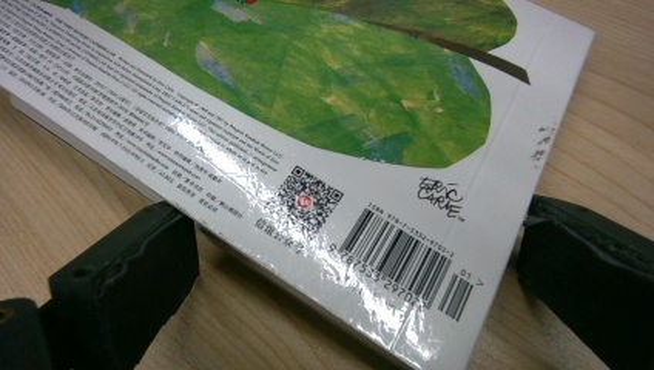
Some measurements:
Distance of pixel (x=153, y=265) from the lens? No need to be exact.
6 cm.

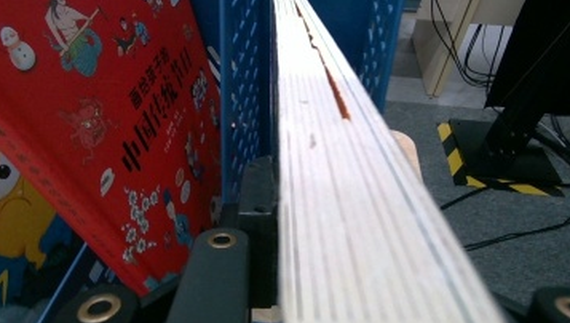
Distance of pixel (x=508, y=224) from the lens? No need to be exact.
107 cm.

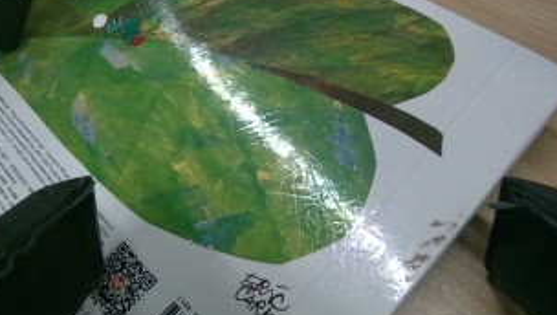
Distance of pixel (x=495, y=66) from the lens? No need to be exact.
9 cm.

